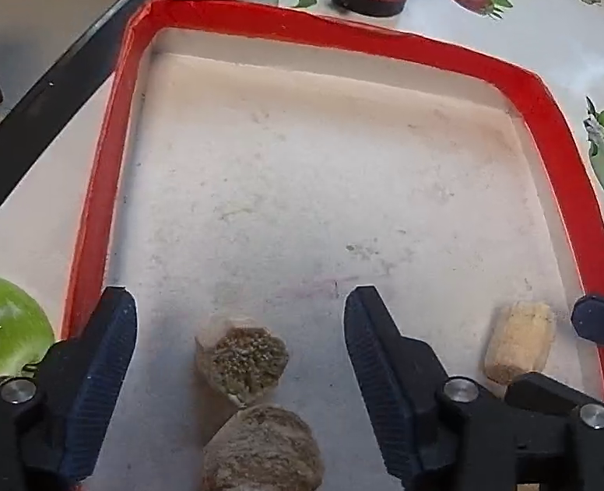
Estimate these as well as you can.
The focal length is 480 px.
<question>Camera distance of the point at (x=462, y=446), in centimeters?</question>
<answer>7.3 cm</answer>
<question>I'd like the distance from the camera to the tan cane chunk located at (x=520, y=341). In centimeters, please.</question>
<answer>15.9 cm</answer>
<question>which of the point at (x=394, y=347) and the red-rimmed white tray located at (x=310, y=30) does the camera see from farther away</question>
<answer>The red-rimmed white tray located at (x=310, y=30)</answer>
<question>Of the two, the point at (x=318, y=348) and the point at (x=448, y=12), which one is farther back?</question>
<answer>The point at (x=448, y=12)</answer>
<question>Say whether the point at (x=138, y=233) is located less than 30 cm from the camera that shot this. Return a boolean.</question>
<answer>True</answer>
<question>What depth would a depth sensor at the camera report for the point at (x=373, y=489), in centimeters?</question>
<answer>14.3 cm</answer>
